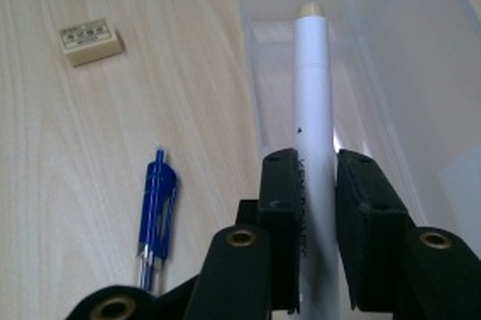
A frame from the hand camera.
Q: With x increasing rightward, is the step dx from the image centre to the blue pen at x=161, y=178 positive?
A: no
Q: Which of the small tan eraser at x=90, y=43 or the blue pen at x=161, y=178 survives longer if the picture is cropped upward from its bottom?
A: the small tan eraser
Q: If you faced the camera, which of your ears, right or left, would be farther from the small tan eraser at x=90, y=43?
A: left
